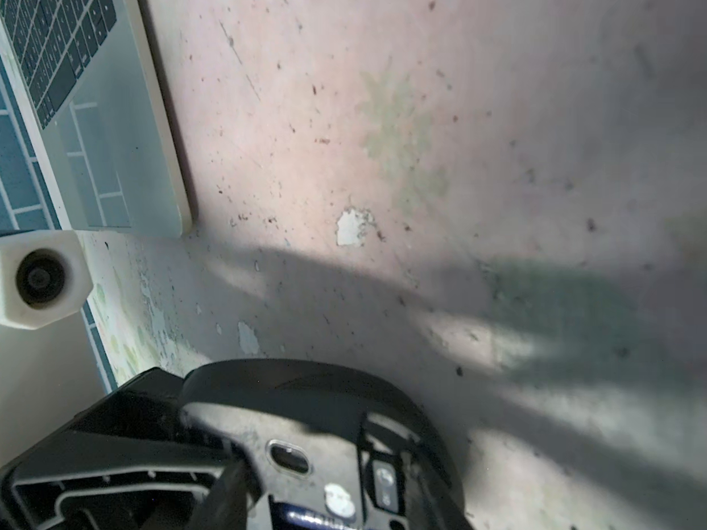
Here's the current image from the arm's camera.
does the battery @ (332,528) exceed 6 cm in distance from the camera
yes
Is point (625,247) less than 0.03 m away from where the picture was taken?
no
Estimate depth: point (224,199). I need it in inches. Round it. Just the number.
6
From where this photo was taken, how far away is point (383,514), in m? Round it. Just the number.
0.10
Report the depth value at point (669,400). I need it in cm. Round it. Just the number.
8
